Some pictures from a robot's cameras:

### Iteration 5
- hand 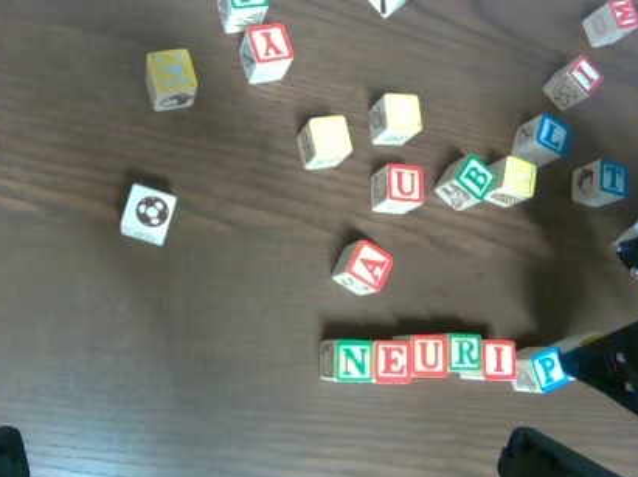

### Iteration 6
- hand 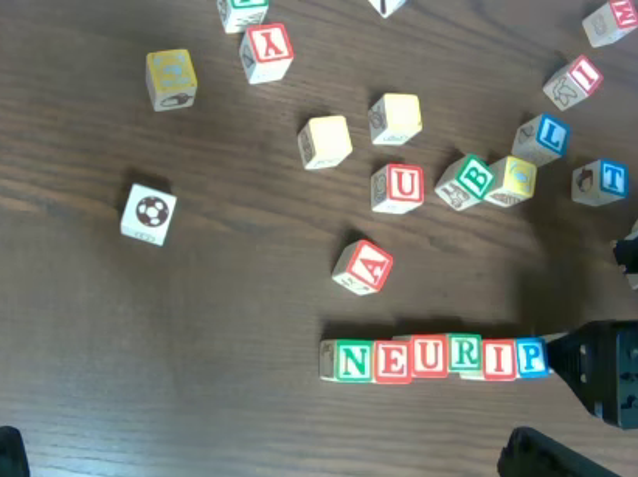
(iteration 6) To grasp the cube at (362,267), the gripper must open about 3.9 cm.
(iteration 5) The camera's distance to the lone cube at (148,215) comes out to 33.6 cm.
